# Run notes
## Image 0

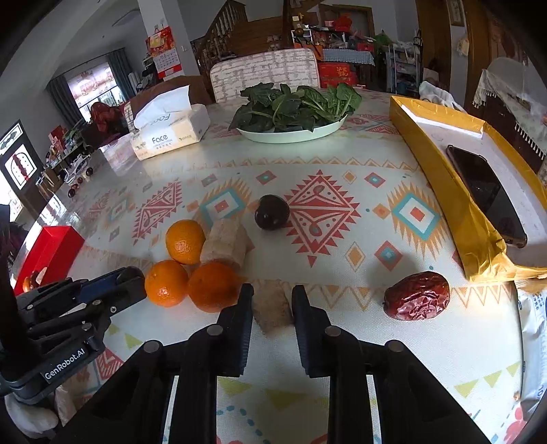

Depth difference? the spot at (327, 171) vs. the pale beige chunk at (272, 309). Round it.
4 inches.
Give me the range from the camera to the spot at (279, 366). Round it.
4 inches.
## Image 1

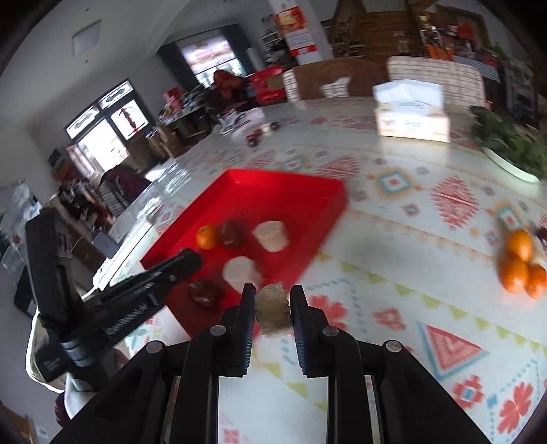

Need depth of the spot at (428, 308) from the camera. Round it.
5 inches.
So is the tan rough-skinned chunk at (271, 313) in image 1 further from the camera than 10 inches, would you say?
No.
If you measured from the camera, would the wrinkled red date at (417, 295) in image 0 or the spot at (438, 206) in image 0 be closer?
The wrinkled red date at (417, 295) in image 0.
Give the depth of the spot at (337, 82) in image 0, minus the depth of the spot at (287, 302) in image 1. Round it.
56 inches.
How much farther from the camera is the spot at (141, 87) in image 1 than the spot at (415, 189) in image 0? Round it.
127 inches.
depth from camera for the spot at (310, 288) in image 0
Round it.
5 inches.
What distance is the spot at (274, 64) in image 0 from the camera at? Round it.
23 inches.
